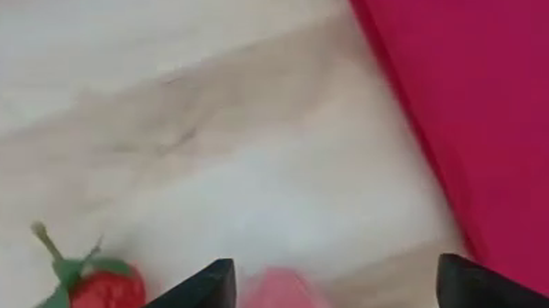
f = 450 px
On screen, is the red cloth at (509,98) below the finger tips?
No.
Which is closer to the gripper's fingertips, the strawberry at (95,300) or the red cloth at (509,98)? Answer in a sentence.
Of the strawberry at (95,300) and the red cloth at (509,98), the manipulator's fingertips sit nearer to the strawberry.
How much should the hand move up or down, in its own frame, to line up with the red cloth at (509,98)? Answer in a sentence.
In the tool frame, the vertical correction needed to align with the red cloth at (509,98) is 3.1 cm up.
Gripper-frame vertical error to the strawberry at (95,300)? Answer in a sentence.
The gripper's vertical error to the strawberry at (95,300), expressed in its own frame, is 2.3 cm down.
